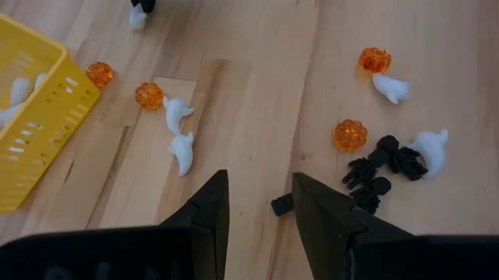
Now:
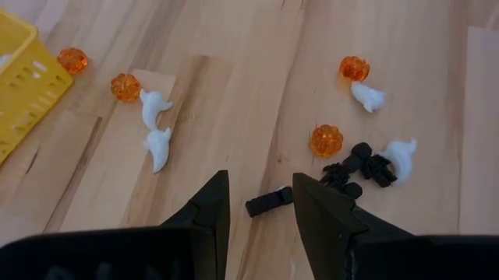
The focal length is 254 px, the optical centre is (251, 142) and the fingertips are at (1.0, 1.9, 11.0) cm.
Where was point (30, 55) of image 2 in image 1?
[62, 72]
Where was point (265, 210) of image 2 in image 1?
[291, 209]
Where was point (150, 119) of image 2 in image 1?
[173, 125]
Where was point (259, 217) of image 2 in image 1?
[286, 216]
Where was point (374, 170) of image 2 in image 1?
[403, 163]
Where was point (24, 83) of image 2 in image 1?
[59, 99]
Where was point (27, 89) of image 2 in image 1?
[61, 103]
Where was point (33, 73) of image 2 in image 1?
[66, 89]
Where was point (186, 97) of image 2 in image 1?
[207, 101]
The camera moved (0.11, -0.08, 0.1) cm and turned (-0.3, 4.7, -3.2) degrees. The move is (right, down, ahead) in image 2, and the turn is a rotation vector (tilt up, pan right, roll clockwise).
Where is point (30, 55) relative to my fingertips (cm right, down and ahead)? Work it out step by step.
Same point in image 1: (62, 72)
Lens distortion: small
Without the rotation = (62, 72) rotated by (0.3, -4.7, 3.2) degrees = (32, 54)
Parallax in x = 32 − 30 = 2 px, too small to triangulate
Depth ≈ 17.3 cm
Right of the camera ≈ -15.3 cm
Down from the camera ≈ -6.0 cm
Offset = (right, down, depth) − fingertips = (-15.3, -6.0, 17.3) − (1.0, 1.9, 11.0) = (-16.3, -7.9, 6.3) cm
Would closing now pinch that exact spot? no
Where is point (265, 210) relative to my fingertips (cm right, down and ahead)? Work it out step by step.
Same point in image 1: (291, 209)
Lens distortion: small
Without the rotation = (291, 209) rotated by (0.3, -4.7, 3.2) degrees = (266, 209)
Parallax in x = 266 − 265 = 1 px, too small to triangulate
Depth ≈ 17.2 cm
Right of the camera = (x − centre x) × depth ÷ focal length = (265 − 251) × 17.2 ÷ 254 = 0.9 cm
Down from the camera = (y − centre y) × depth ÷ focal length = (210 − 142) × 17.2 ÷ 254 = 4.6 cm
Offset = (right, down, depth) − fingertips = (0.9, 4.6, 17.2) − (1.0, 1.9, 11.0) = (-0.1, 2.7, 6.2) cm
Would closing now pinch that exact spot? no
